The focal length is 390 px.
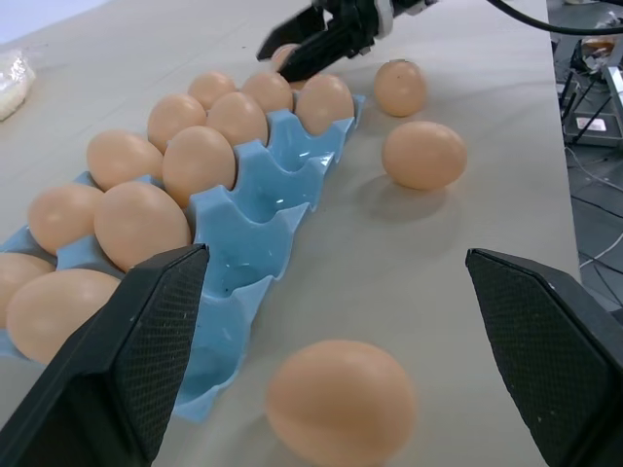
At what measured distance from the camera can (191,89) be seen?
26.6 centimetres

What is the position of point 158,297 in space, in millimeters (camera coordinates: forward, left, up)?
(70, 28, -11)

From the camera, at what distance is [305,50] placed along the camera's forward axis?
29.8 centimetres

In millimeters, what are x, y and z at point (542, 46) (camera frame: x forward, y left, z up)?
(374, -229, 187)

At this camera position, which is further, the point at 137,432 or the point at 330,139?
the point at 330,139

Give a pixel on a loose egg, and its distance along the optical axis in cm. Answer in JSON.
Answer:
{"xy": [341, 398], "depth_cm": 11.3}

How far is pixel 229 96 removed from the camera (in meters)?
0.236

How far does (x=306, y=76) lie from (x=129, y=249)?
8.09 inches

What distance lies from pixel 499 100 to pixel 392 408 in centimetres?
28.8

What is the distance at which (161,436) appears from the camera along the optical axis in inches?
2.84

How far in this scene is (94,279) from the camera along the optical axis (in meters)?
0.151

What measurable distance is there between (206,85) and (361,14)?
0.127 meters

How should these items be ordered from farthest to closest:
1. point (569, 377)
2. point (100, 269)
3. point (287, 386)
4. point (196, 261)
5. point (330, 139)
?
point (330, 139), point (100, 269), point (287, 386), point (196, 261), point (569, 377)

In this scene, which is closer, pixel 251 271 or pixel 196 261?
pixel 196 261

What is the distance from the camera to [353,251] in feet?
0.687

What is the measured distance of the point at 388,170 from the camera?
0.230 metres

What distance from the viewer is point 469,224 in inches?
8.36

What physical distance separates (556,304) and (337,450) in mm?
77
